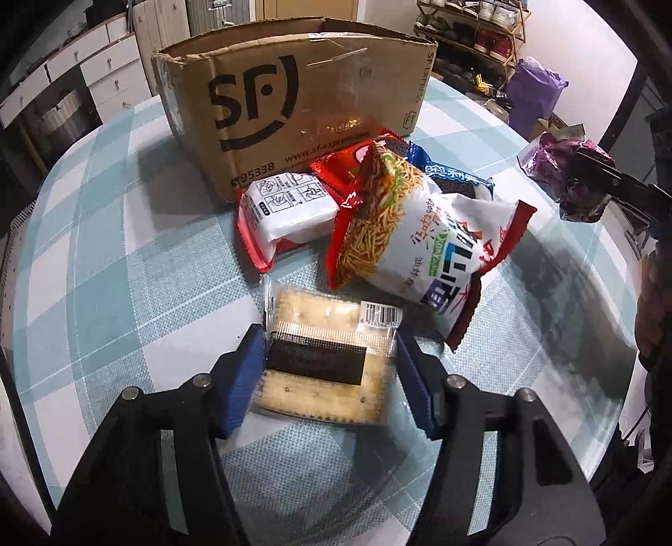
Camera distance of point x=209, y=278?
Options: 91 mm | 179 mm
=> 179 mm
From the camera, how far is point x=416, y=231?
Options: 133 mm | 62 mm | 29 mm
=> 133 mm
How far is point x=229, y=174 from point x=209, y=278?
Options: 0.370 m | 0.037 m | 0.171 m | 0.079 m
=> 0.079 m
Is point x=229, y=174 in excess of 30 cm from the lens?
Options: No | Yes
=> No
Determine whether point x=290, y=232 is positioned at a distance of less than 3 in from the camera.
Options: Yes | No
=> No
